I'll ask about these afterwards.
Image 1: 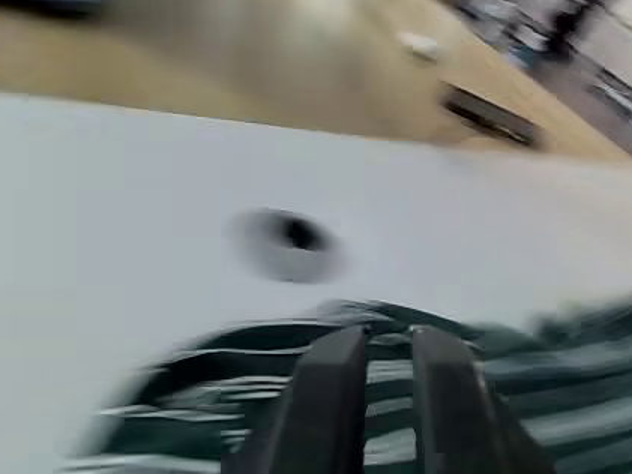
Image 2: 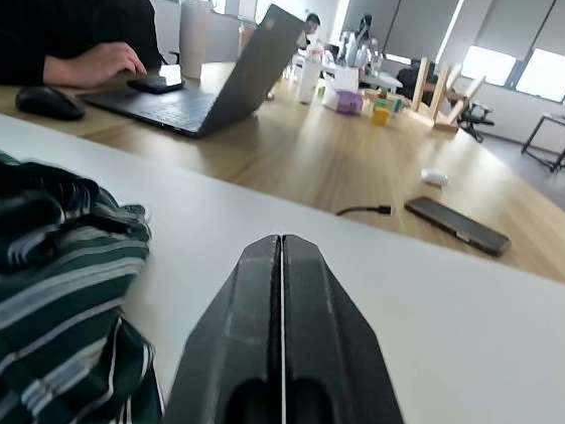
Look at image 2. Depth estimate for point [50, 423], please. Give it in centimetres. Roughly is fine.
12 cm.

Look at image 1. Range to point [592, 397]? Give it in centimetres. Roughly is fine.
22 cm.

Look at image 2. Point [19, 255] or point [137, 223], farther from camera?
Point [137, 223].

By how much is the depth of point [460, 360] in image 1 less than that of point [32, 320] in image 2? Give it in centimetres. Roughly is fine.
7 cm.

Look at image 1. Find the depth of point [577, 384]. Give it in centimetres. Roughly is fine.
22 cm.

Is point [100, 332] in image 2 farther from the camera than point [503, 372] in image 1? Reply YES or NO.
NO.

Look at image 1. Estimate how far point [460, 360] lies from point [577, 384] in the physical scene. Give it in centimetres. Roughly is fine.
20 cm.

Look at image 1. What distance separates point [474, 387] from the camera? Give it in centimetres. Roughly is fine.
6 cm.

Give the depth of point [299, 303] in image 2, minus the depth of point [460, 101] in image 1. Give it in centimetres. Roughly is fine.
-47 cm.

